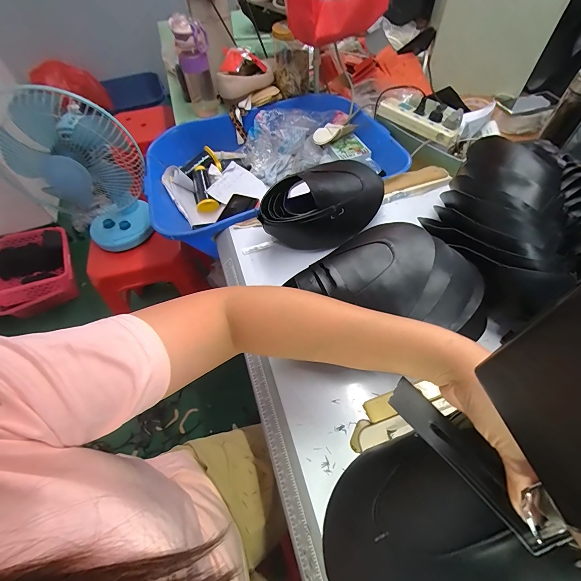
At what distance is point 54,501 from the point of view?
17.7 centimetres

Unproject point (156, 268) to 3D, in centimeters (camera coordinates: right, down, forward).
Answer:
(-43.5, -7.1, 99.0)

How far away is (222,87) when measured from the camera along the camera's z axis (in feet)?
2.887

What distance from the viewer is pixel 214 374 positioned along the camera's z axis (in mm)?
1208

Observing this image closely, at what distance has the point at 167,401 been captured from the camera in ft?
3.836

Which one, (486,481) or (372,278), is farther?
(372,278)

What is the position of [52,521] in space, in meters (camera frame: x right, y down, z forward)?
(-0.137, 0.133, 0.176)

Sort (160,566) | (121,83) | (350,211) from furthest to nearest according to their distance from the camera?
1. (121,83)
2. (350,211)
3. (160,566)

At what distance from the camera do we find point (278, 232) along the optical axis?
560 millimetres

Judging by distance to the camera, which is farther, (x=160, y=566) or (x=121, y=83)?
(x=121, y=83)

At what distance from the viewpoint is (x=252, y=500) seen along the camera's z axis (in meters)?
0.473

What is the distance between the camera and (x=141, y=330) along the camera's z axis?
9.87 inches

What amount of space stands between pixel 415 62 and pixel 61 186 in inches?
45.99

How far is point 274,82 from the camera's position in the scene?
3.267ft

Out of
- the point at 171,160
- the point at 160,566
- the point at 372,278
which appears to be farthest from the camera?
the point at 171,160

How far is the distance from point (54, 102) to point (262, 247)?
53.5 cm

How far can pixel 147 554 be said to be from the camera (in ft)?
0.686

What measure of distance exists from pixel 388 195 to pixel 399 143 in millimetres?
228

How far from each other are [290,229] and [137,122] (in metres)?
1.344

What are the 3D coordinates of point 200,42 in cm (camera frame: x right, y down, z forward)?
(-25.0, -68.8, 84.2)

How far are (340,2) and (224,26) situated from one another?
16.82 inches

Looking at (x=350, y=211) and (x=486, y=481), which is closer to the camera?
(x=486, y=481)

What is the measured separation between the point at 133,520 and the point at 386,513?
18.6cm
